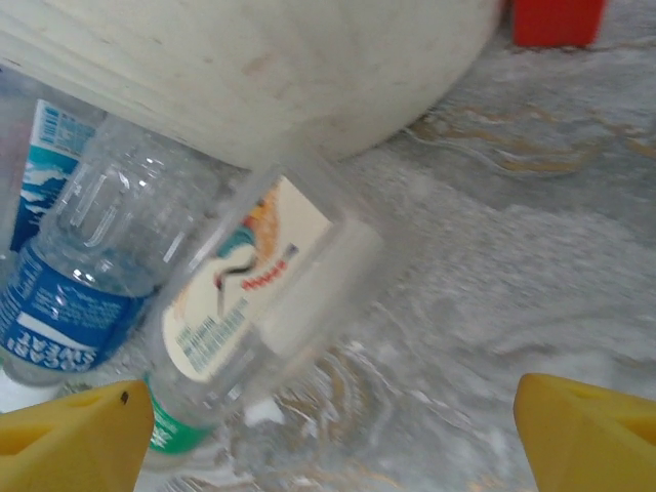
To aim at the red block, where should the TCP go, across and up or down, in centimetres?
Pointing the fingers straight at the red block calls for a shift of 8.1 centimeters right and 8.5 centimeters up.
How much more must the gripper move forward for its fingers to be level with the red block, in centimetres?
Along the tool axis, the red block sits beyond the tool tip by 10.4 centimeters.
